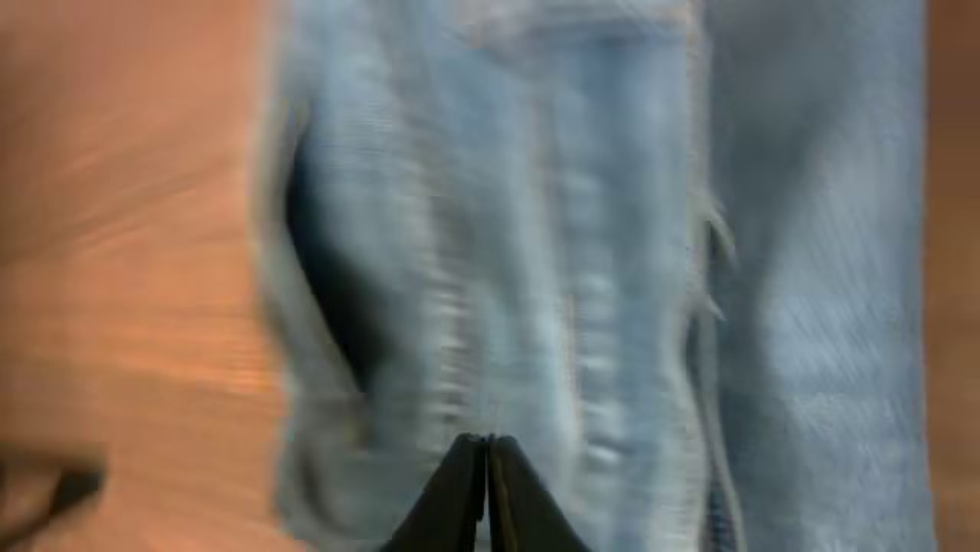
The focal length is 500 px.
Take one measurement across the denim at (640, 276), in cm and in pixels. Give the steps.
True size ≈ 30.8 cm
Edges: (262, 276), (921, 276)
Size in the image = 921 - 262 = 659 px
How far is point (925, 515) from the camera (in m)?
0.139
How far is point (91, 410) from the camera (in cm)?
45.2
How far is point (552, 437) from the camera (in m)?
0.198
